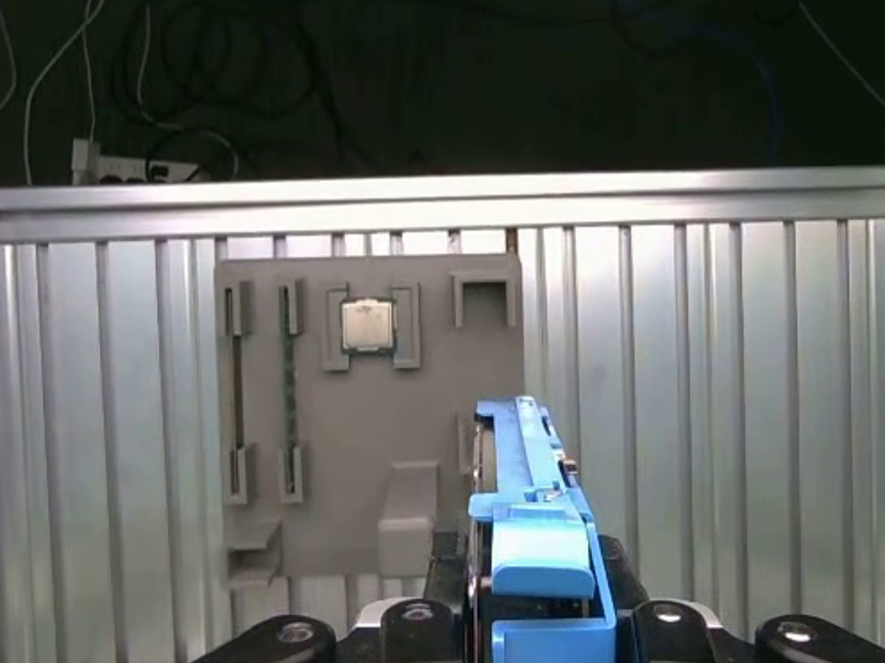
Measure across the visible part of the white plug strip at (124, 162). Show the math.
Actual size ≈ 19.5 cm
Edges: (72, 162), (188, 162)
Apparent size = 188 - 72 = 116 px
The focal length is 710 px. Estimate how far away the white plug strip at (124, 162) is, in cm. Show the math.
Distance = focal length × actual size / apparent size = 710 × 19.5 / 116 = 119.4 cm
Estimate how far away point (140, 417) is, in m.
0.482
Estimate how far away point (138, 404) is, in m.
0.482
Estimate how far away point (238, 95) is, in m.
1.293
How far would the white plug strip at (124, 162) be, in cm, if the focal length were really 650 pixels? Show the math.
Distance = focal length × actual size / apparent size = 650 × 19.5 / 116 = 109.3 cm
